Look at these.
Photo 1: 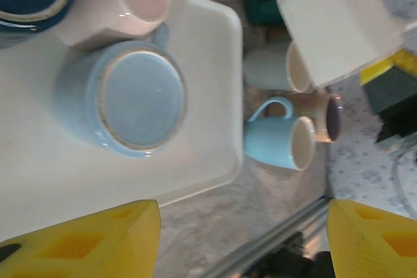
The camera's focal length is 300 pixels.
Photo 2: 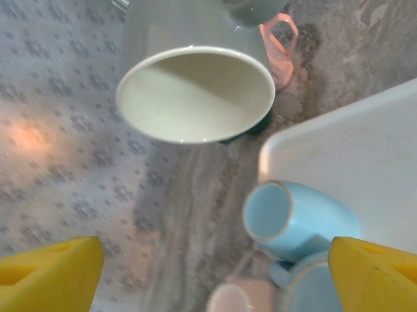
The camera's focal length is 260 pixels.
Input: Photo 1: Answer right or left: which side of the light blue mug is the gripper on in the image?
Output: right
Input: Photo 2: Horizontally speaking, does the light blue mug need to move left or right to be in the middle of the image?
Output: left
